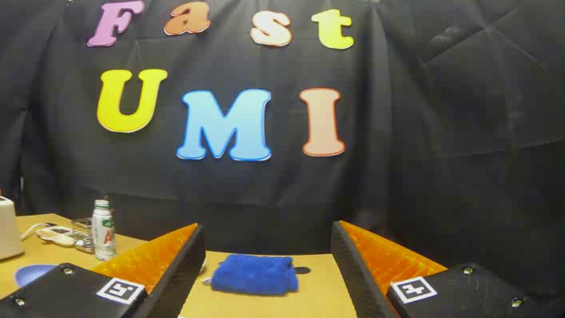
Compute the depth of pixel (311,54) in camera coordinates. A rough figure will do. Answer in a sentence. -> As far as I can tell, pixel (311,54) is 932 mm from the camera.
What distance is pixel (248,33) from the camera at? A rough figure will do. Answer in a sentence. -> From the viewpoint of this photo, pixel (248,33) is 933 mm away.
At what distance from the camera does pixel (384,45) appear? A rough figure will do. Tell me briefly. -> In camera coordinates, pixel (384,45) has a depth of 866 mm.
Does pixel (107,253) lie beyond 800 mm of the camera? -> Nope
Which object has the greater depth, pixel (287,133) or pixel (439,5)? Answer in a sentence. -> Of pixel (287,133) and pixel (439,5), the more remote from the camera is pixel (287,133).
